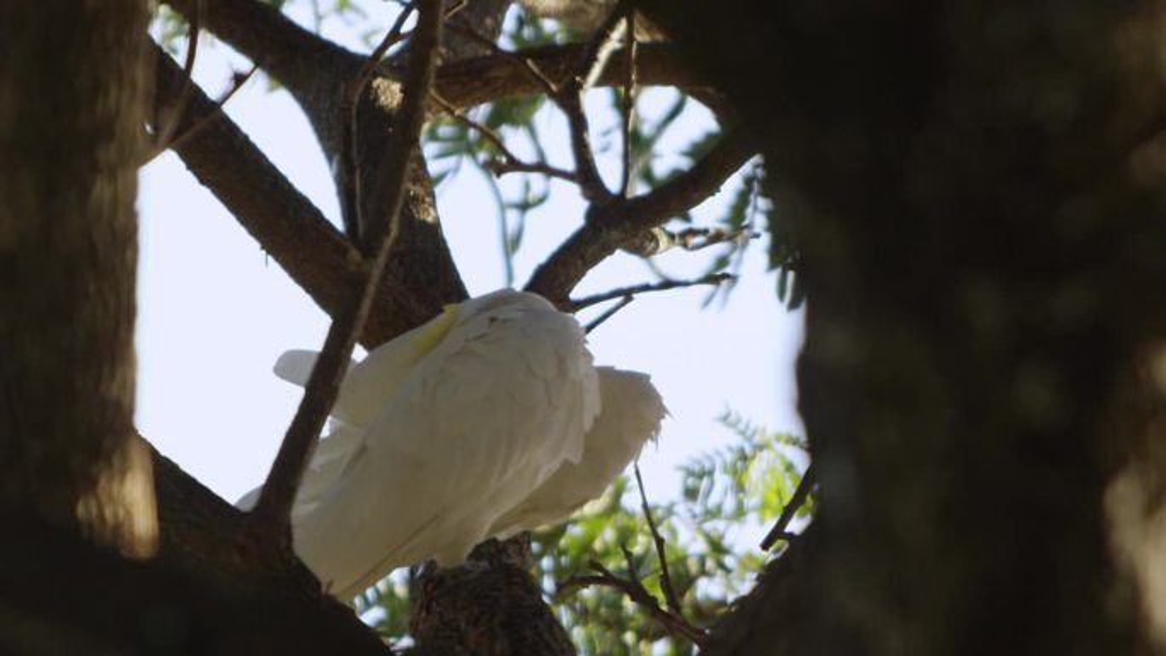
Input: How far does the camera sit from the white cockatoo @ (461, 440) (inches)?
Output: 82.1 in.
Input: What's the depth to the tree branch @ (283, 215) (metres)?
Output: 2.126 m.
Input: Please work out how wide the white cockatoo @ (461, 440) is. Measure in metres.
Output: 0.181 m.
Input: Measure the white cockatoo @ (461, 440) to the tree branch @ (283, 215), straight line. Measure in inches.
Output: 9.3 in.
